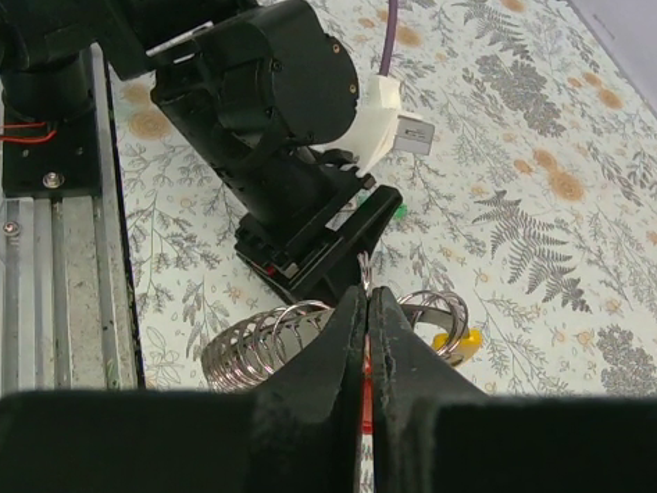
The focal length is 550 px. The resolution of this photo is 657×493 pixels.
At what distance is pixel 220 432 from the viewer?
0.03 metres

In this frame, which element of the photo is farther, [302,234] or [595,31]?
[595,31]

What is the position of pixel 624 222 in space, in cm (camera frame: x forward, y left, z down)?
(59.3, -33.7, -2.7)

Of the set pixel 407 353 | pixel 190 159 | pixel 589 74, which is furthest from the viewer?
pixel 589 74

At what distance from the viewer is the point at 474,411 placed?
0.03 m

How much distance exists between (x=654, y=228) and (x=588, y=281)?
143 millimetres

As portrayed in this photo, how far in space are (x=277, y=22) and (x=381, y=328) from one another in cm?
18.4

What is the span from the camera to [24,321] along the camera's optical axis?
39.7 centimetres

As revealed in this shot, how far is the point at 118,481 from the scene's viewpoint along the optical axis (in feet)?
0.11

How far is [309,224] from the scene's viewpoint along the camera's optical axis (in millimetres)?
346

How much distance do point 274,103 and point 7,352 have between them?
0.27 meters

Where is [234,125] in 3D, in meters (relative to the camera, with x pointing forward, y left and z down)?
(0.283, 0.048, -0.062)

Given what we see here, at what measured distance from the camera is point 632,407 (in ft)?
0.11

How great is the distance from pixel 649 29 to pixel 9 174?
0.83m

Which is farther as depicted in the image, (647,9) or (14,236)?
(647,9)

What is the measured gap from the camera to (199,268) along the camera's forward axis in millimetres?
448

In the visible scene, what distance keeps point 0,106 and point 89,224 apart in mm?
148

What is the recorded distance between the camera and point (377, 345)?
0.338 feet

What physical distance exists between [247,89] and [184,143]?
0.877 ft

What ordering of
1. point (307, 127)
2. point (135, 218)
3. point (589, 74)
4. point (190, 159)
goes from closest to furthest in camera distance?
point (307, 127) → point (135, 218) → point (190, 159) → point (589, 74)

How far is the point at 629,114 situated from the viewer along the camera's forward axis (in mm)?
716

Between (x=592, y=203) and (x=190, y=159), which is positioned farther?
(x=592, y=203)

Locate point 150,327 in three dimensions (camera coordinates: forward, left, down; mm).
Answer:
(414, 131, 59)
